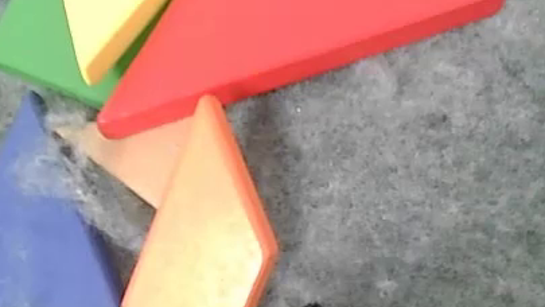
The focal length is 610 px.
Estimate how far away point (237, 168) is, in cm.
12.5
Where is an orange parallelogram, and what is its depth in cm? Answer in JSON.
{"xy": [210, 251], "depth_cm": 12.5}
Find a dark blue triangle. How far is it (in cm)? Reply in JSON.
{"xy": [27, 260], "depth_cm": 13.3}
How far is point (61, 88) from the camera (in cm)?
14.0
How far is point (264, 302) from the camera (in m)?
0.140
